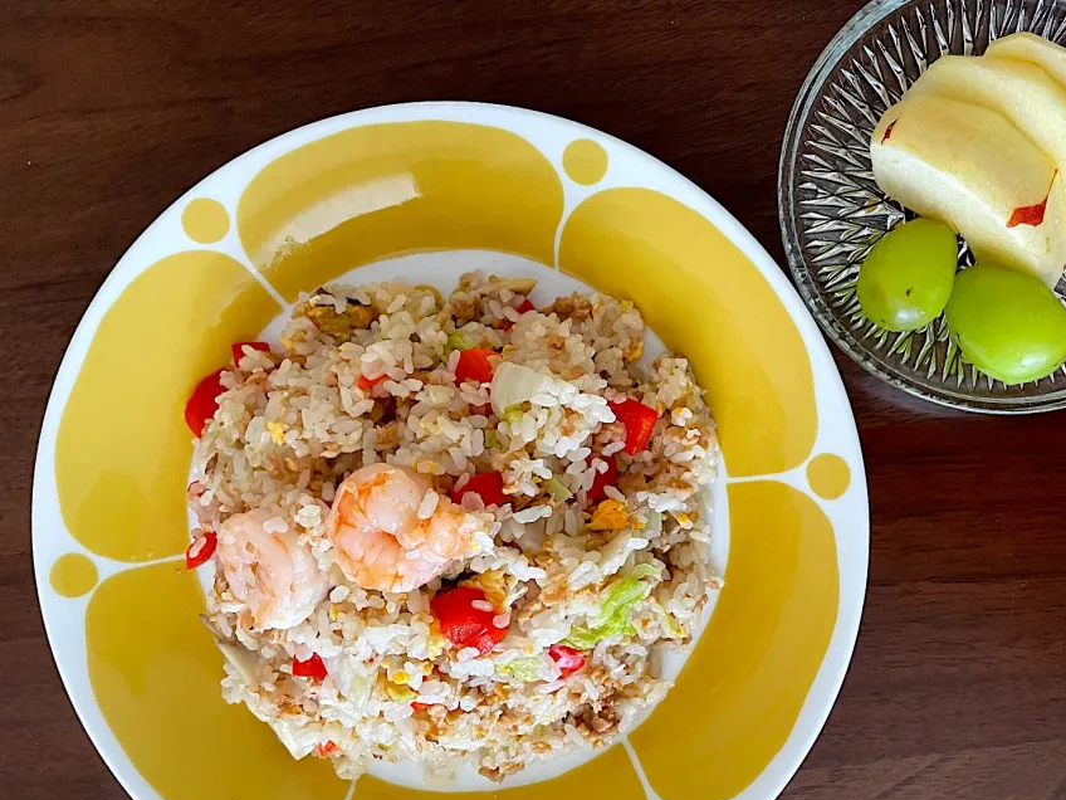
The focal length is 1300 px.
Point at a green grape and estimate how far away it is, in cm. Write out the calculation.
Pixel: (1008, 323)
Edge pixels: (956, 284), (1062, 362)
Size in pixels = sqrt((1062 - 956)^2 + (362 - 284)^2) = 132 px
True size ≈ 3.6 cm
Distance from the camera = focal length * true size / size in pixels = 1300 * 3.6 / 132 = 35.5 cm
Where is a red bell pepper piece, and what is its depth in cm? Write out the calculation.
Pixel: (467, 619)
Edge pixels: (438, 594), (494, 645)
Size in pixels = sqrt((494 - 438)^2 + (645 - 594)^2) = 76 px
True size ≈ 2.1 cm
Distance from the camera = focal length * true size / size in pixels = 1300 * 2.1 / 76 = 35.9 cm
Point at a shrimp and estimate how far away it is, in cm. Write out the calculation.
Pixel: (396, 530)
Edge pixels: (328, 515), (478, 549)
Size in pixels = sqrt((478 - 328)^2 + (549 - 515)^2) = 154 px
True size ≈ 4.0 cm
Distance from the camera = focal length * true size / size in pixels = 1300 * 4.0 / 154 = 33.8 cm
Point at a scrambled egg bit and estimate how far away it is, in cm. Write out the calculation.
Pixel: (338, 317)
Edge pixels: (301, 307), (375, 320)
Size in pixels = sqrt((375 - 301)^2 + (320 - 307)^2) = 75 px
True size ≈ 2.2 cm
Distance from the camera = focal length * true size / size in pixels = 1300 * 2.2 / 75 = 38.1 cm
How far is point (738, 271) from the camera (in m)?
0.359
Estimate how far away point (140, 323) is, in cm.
37.0
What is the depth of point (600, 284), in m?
0.388
